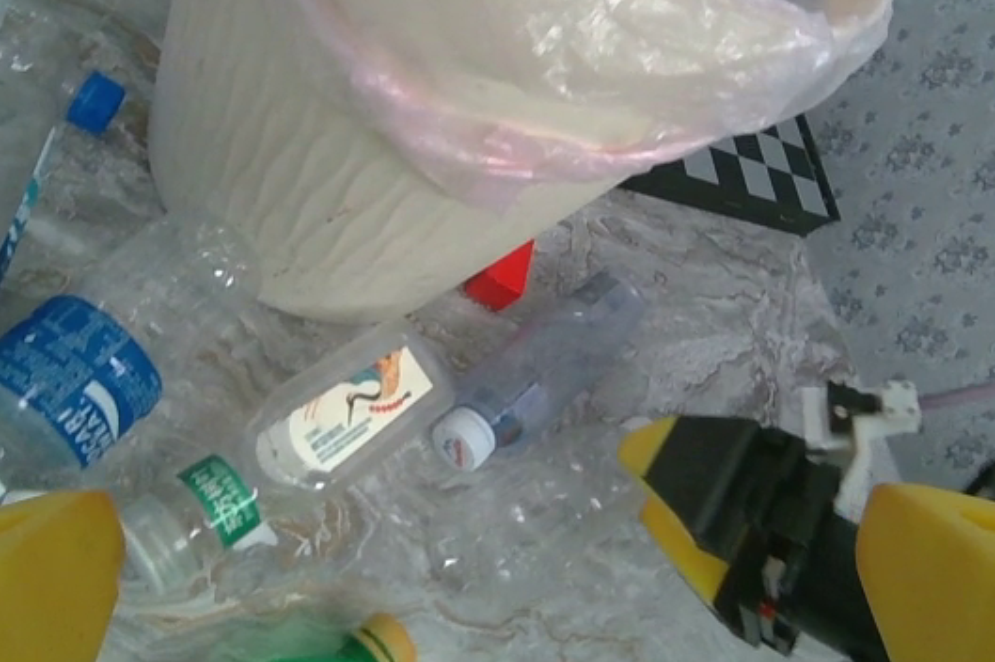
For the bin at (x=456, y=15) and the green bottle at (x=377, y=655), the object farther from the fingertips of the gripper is the green bottle.
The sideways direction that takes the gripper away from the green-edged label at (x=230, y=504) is right.
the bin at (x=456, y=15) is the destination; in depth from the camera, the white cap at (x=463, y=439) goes closer
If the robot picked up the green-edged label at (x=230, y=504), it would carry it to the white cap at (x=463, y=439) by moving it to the right in the frame.
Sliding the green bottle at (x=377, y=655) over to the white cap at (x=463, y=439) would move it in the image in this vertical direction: up.
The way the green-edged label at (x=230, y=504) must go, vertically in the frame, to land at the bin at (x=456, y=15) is up.
